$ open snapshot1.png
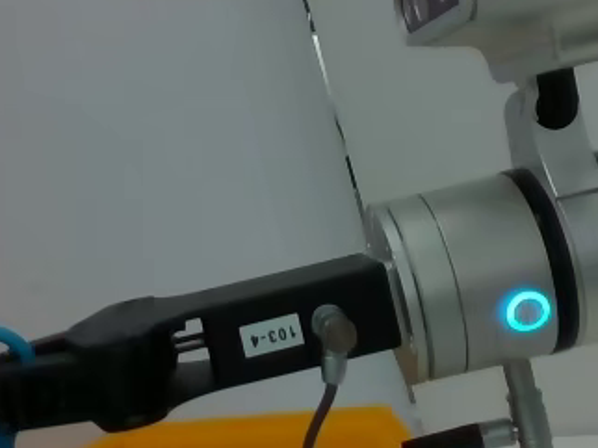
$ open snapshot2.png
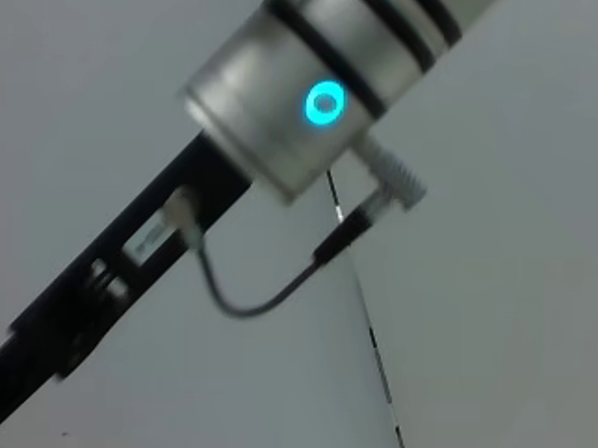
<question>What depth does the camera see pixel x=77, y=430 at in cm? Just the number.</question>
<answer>66.6</answer>
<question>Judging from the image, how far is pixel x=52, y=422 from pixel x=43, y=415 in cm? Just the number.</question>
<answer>0.8</answer>
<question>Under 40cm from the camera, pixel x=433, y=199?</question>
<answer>no</answer>
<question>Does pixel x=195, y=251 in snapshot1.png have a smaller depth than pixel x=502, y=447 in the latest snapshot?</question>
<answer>yes</answer>
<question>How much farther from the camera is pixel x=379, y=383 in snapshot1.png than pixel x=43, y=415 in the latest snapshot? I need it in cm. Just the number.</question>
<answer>21.1</answer>
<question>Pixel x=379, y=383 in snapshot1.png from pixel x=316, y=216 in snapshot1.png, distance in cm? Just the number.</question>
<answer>13.9</answer>
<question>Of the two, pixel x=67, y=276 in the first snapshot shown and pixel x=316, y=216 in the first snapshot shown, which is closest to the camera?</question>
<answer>pixel x=67, y=276 in the first snapshot shown</answer>
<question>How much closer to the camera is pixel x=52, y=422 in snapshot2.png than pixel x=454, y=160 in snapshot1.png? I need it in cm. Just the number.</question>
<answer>16.9</answer>
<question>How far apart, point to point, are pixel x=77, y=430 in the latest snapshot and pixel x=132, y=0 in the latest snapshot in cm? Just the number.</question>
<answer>31.2</answer>
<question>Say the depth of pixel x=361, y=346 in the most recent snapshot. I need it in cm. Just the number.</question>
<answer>90.6</answer>
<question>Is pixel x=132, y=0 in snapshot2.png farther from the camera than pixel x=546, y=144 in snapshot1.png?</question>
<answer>yes</answer>
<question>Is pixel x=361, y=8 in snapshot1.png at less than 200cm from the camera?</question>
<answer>yes</answer>
